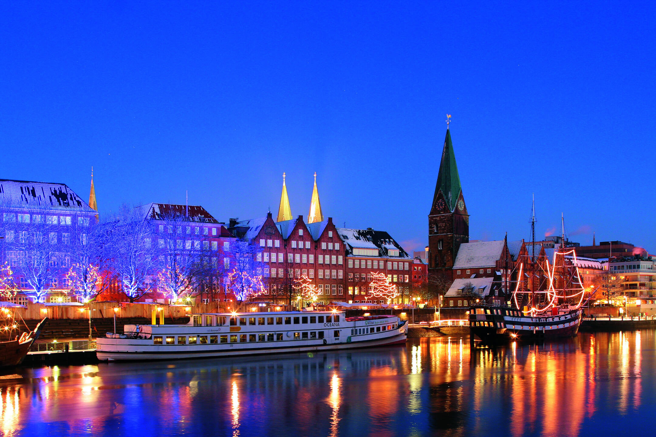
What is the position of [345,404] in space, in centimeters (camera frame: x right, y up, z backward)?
(93, -991, -4100)

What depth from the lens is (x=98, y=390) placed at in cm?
4559

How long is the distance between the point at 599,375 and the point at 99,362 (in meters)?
37.2

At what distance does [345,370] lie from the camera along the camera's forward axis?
56.3 m

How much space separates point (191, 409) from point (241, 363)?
2141cm

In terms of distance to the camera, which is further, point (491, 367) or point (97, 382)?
point (491, 367)

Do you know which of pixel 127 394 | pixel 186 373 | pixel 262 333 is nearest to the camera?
pixel 127 394

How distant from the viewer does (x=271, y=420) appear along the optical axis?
121 feet

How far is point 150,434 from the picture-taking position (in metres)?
34.1

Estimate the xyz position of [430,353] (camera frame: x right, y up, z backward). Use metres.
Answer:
(9.53, -12.52, -71.44)

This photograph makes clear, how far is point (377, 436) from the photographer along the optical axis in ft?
108

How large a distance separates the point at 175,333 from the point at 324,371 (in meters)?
14.1

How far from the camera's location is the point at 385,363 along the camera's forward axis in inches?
2422

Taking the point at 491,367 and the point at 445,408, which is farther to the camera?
the point at 491,367

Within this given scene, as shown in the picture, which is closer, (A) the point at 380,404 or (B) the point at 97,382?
(A) the point at 380,404

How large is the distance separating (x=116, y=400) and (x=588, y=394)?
26.8 metres

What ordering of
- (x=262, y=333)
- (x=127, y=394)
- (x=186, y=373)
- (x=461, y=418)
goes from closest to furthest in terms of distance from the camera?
(x=461, y=418) → (x=127, y=394) → (x=186, y=373) → (x=262, y=333)

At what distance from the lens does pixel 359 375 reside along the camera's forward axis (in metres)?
53.3

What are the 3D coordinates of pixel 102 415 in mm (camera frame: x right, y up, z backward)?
(-11154, -9743, -38062)

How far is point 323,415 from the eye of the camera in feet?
125

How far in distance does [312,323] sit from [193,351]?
12.3m

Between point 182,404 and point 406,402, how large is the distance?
12044 millimetres

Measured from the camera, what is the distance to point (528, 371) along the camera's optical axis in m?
56.7
